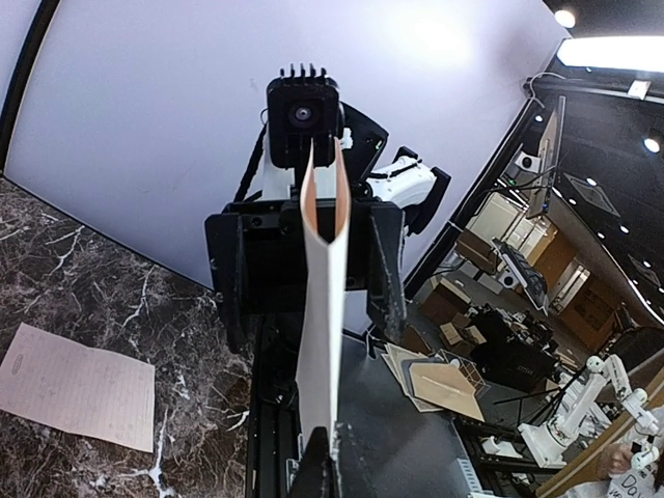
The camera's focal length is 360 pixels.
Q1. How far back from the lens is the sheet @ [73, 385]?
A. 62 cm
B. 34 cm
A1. B

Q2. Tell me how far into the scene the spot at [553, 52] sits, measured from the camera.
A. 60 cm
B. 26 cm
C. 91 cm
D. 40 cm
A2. A

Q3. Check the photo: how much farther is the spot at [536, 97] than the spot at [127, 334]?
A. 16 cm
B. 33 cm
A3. A

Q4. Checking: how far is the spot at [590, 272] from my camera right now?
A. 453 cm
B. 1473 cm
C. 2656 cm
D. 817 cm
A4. A

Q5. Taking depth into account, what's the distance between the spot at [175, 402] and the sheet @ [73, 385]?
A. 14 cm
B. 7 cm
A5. A

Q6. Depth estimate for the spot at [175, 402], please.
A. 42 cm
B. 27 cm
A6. A

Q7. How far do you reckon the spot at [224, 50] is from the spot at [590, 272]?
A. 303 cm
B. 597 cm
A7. B

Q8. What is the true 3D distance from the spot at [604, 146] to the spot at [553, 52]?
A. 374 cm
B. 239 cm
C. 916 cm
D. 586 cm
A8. A

